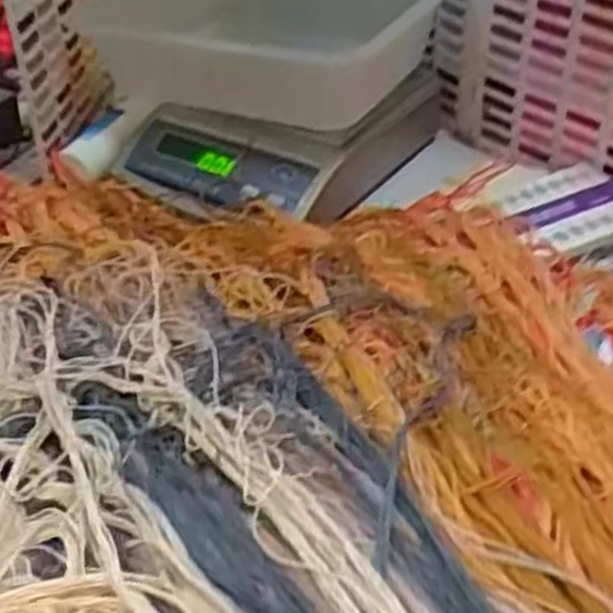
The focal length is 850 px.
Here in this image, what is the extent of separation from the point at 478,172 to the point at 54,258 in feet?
1.106

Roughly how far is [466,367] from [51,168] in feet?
1.406

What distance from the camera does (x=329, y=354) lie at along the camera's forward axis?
1.650 ft

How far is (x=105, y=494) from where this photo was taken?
45.4cm

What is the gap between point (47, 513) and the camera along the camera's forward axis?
1.446ft

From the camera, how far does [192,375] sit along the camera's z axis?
1.615 feet

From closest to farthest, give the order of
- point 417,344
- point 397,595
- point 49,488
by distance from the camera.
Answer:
point 397,595 → point 49,488 → point 417,344

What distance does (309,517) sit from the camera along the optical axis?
1.396 feet

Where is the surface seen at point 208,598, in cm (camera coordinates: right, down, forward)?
(-4.6, 13.8, 39.7)

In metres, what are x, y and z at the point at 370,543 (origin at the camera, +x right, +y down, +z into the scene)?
(0.031, 0.115, 0.410)

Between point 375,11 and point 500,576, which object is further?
point 375,11

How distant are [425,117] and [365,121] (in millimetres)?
86

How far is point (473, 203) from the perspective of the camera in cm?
63.9

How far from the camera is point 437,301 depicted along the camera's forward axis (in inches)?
21.18

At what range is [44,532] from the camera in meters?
0.441

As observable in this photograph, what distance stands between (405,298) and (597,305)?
0.441ft

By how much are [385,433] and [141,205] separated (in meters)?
0.326

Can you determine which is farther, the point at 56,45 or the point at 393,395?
the point at 56,45

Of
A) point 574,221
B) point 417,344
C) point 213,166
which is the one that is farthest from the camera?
point 213,166

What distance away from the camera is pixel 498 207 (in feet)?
2.082

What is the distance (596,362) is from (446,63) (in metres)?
0.341

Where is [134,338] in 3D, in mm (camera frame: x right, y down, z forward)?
(-107, 20, 529)

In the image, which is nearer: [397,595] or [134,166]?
[397,595]
